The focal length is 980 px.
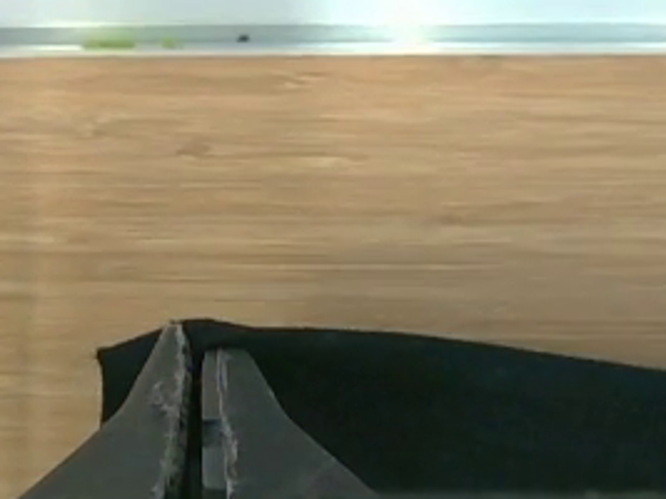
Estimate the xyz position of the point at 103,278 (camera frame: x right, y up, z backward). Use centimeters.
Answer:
(-7.0, -0.9, -29.4)

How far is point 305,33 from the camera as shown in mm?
314

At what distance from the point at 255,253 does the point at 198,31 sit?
0.253ft

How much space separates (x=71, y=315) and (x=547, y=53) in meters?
0.167

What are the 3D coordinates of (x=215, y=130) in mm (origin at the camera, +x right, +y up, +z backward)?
(-37, 37, -304)

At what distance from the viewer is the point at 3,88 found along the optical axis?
307 millimetres

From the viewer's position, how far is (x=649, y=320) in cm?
29.3

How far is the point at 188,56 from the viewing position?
30.9cm

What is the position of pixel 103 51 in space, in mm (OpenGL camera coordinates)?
(-75, 65, -313)

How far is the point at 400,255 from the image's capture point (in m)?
0.296

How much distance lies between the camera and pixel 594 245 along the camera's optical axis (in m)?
0.297

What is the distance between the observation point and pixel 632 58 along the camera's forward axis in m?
0.310

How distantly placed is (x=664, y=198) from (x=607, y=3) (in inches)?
2.56

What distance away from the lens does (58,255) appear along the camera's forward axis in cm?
29.5

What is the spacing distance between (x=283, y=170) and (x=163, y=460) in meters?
0.213

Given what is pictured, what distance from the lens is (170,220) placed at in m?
0.298

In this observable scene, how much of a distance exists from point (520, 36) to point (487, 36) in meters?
0.010

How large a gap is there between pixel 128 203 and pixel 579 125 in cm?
14.0
